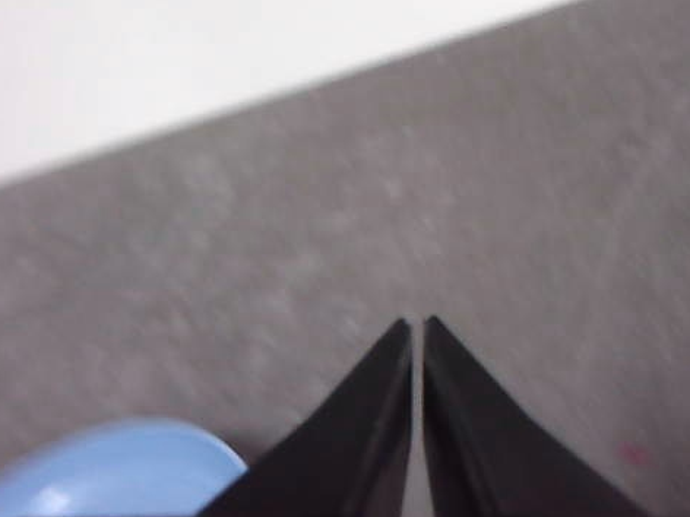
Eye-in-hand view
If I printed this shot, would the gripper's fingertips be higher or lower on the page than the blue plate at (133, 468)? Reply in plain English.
The gripper's fingertips are higher in the shot.
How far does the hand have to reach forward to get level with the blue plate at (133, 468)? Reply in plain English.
The remaining forward travel before the fingers are even with the blue plate is 14 cm.
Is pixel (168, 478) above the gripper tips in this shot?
No.
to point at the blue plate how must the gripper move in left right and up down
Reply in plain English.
You point straight at the blue plate after moving 13 cm to the left and 17 cm down.
